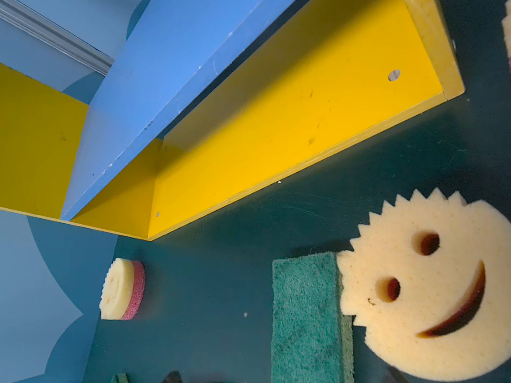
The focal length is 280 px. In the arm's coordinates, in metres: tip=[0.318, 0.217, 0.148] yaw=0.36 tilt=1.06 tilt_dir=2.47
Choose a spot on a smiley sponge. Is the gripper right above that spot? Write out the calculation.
Smiley sponge: pixel (436, 293)
Where the gripper would land: (412, 361)
Gap right in the picture ≈ 0.032 m
Gap up in the picture ≈ 0.035 m
Picture right, in the arm's axes = (cos(yaw), sin(yaw)) = (cos(0.36), sin(0.36)) = (0.936, 0.352)
Picture up, in the arm's axes = (-sin(yaw), cos(yaw)) = (-0.352, 0.936)
Move = gap right × picture right + gap up × picture up = 0.032 × (0.936, 0.352) + 0.035 × (-0.352, 0.936) = (0.018, 0.044) m
Target = tip + move = (0.318, 0.217) + (0.018, 0.044) = (0.336, 0.261) m
Distance to move = √(0.018² + 0.044²) = 0.048 m
Lined up (within 0.02 m)? 0.048 ≥ 0.02, so no
